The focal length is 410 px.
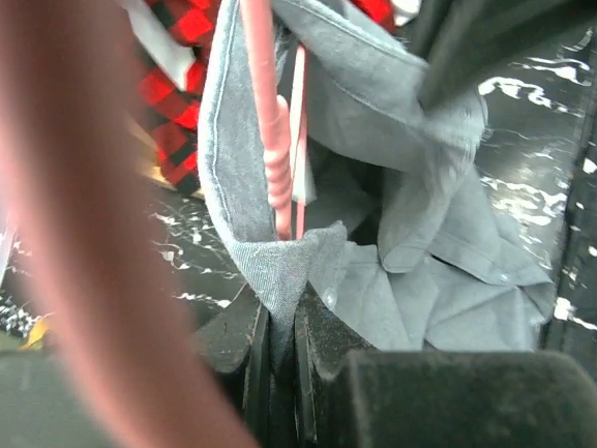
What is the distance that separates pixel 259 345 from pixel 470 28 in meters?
0.155

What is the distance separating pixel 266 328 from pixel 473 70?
15.3 centimetres

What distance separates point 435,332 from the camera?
42.5 cm

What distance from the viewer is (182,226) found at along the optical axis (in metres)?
0.540

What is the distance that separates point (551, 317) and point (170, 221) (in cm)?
46.9

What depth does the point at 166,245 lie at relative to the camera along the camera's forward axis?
1.767 ft

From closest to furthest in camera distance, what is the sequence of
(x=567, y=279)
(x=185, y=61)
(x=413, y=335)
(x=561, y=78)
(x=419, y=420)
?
1. (x=419, y=420)
2. (x=413, y=335)
3. (x=567, y=279)
4. (x=561, y=78)
5. (x=185, y=61)

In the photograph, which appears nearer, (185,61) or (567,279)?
(567,279)

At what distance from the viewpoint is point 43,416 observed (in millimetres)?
30

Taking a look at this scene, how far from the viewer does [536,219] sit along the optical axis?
45.2 centimetres

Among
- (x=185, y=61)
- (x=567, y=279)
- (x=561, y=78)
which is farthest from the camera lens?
(x=185, y=61)

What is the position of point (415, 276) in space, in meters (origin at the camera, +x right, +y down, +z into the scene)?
(0.120, 0.054, 0.418)

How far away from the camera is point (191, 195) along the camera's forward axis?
0.483 m

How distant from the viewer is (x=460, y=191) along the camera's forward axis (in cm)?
44.6

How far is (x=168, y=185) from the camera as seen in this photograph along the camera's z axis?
20.06 inches

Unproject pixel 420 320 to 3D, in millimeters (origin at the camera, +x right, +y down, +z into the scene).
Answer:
(121, 96, 404)

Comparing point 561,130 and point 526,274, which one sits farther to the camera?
point 561,130

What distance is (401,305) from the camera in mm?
412

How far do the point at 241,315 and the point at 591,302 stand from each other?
46.2 centimetres

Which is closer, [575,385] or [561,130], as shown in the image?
[575,385]

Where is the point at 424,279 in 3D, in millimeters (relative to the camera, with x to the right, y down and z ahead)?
(129, 57, 416)

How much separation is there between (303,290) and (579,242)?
1.446ft

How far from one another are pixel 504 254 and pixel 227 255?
0.322 metres
